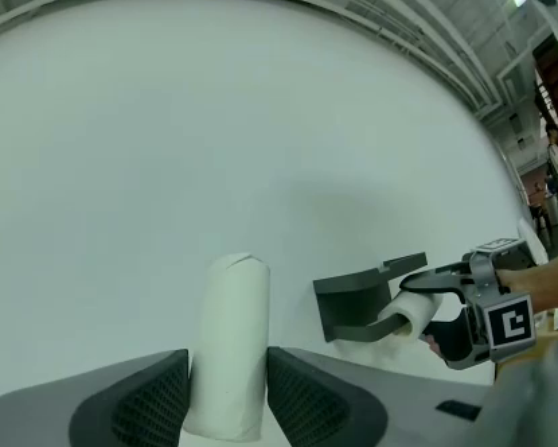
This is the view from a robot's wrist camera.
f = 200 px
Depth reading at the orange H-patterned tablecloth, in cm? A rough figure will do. can't see any orange H-patterned tablecloth
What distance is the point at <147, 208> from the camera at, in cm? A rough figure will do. roughly 26 centimeters
